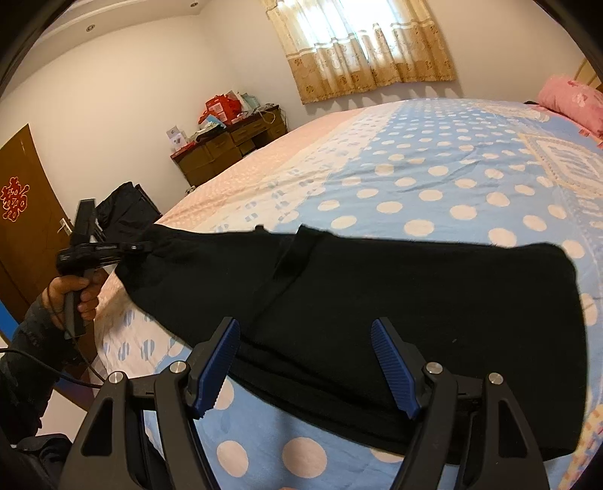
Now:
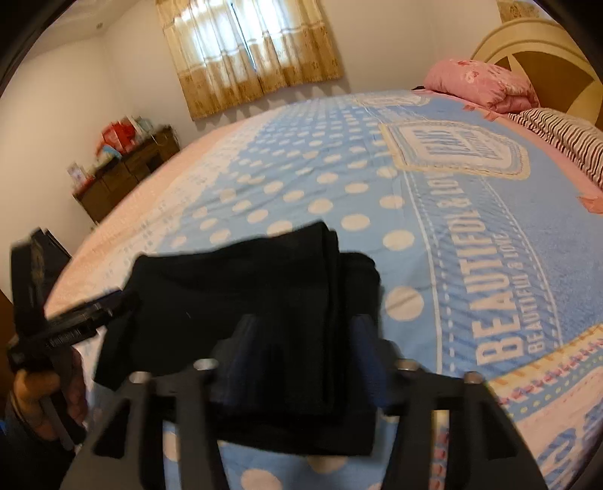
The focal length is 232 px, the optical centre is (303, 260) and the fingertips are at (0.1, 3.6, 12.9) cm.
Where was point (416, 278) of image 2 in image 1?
[593, 288]
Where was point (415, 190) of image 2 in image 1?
[571, 205]
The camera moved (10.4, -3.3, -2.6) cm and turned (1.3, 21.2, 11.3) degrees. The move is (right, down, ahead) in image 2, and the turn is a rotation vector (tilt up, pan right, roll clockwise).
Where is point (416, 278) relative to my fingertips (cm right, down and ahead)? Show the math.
Same point in image 1: (593, 288)
Lens distortion: too large to triangulate
Depth ≈ 17.6 cm
Right of the camera ≈ 9.3 cm
Down from the camera ≈ 1.5 cm
From the fingertips = (right, down, depth) - fingertips = (9.3, 1.5, 17.6) - (0.1, 3.6, 12.9) = (9.2, -2.1, 4.7) cm
Would closing now pinch that exact spot? no
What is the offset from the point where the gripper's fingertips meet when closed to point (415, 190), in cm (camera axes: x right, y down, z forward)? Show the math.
Same point in image 1: (571, 205)
Lens distortion: too large to triangulate
Depth ≈ 26.4 cm
Right of the camera ≈ 14.3 cm
Down from the camera ≈ -9.0 cm
From the fingertips = (right, down, depth) - fingertips = (14.3, -9.0, 26.4) - (0.1, 3.6, 12.9) = (14.2, -12.6, 13.5) cm
Would closing now pinch that exact spot? no
